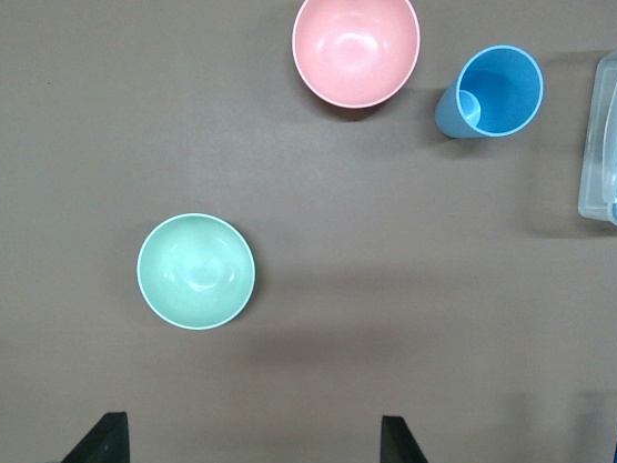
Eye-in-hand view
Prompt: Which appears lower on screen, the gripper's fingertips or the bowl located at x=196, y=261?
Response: The gripper's fingertips.

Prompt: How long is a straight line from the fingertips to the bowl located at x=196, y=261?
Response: 38.7cm.

